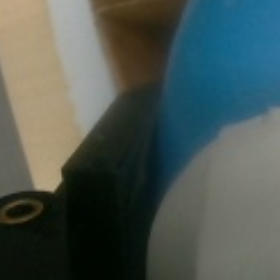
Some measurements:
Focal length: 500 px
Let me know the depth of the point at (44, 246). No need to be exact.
I'd say 7 cm.
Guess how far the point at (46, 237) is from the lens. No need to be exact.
7 cm, roughly.
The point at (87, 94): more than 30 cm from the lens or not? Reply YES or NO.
YES.
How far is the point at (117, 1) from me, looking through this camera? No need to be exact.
It's roughly 38 cm from the lens.
